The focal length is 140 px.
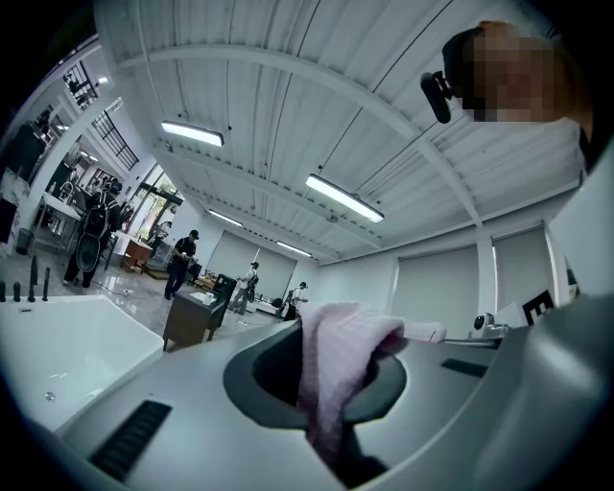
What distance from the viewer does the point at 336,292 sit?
4.324m

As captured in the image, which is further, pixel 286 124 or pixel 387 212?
pixel 387 212

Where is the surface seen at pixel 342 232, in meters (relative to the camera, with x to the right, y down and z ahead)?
(0.776, -0.352, 3.332)

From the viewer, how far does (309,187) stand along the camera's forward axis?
233.1 cm

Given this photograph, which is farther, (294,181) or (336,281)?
(336,281)

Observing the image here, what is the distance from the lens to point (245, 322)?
3.373 m

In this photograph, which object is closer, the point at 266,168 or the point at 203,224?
the point at 266,168

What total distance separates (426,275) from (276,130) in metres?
3.215

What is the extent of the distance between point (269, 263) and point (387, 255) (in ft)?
11.850

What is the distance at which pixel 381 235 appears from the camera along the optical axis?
2873 millimetres

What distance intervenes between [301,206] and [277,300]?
348.8 cm

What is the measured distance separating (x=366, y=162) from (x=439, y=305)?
234.7cm

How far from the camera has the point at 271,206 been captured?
3.295 metres

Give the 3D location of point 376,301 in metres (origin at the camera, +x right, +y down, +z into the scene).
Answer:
(1.416, 1.147, 2.826)

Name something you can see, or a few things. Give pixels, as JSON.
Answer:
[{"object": "cloth", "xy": [339, 357]}]

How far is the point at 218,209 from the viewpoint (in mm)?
3785

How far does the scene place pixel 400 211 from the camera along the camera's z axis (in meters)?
2.070

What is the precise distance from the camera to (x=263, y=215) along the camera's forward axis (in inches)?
151.16
